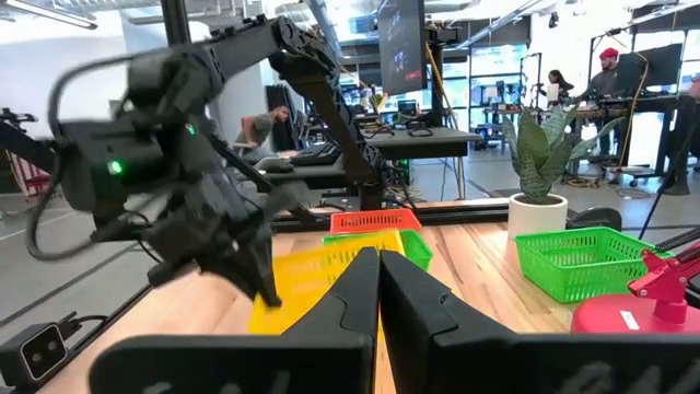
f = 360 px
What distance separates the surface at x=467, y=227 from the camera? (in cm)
73.5 cm
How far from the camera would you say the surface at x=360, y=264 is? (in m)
0.090 m
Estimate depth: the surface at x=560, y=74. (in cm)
399.7 cm
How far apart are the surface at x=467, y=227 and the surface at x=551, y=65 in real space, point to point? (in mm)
4332 mm
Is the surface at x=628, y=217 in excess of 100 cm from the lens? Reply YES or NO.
YES
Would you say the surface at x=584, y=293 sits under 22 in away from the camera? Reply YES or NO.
YES
